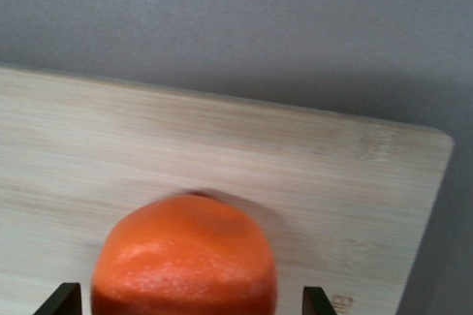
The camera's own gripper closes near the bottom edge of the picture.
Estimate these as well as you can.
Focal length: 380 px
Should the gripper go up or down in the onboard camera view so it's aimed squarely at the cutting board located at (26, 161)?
Up.
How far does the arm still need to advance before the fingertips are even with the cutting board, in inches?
0.7 inches.
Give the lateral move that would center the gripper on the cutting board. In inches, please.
Left: 3.1 inches.
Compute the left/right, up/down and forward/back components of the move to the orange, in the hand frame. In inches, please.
Left: 0.0 inches, up: 0.9 inches, back: 1.4 inches.
